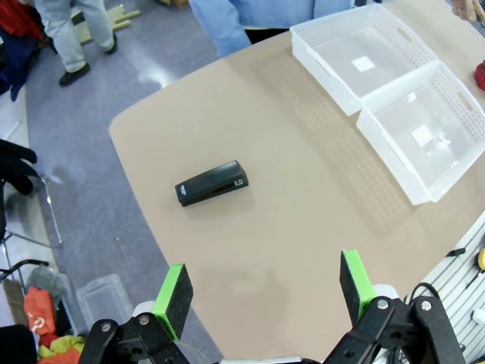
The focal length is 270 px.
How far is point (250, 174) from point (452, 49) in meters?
0.73

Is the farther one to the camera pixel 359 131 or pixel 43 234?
pixel 43 234

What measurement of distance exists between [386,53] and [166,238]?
645 mm

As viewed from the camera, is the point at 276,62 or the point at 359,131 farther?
the point at 276,62

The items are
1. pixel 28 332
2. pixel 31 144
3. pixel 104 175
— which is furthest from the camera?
pixel 31 144

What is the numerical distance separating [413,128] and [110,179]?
1510 millimetres

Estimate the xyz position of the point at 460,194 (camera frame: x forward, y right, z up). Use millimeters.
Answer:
(445, 451, -17)

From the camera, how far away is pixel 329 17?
50.3cm

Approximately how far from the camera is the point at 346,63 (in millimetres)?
545

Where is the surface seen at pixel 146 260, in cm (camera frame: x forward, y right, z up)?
(133.3, -50.7, -38.6)

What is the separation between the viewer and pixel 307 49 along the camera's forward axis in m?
0.47

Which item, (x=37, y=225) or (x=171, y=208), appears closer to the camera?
(x=171, y=208)

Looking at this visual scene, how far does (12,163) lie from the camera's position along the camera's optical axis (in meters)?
1.18

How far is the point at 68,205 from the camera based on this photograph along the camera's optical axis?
144.5 cm

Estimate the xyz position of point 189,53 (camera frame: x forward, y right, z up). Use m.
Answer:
(1.755, -0.383, 0.939)

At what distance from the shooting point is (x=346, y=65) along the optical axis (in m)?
0.54

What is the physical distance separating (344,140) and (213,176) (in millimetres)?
254

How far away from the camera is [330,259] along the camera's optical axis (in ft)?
1.40

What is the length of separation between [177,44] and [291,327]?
1958 millimetres

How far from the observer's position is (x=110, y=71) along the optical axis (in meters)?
1.76

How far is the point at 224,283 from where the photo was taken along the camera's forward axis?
424 mm

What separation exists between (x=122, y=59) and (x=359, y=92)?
1.88 m

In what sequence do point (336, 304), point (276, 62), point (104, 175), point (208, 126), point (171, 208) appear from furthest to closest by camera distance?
point (104, 175) → point (276, 62) → point (208, 126) → point (171, 208) → point (336, 304)
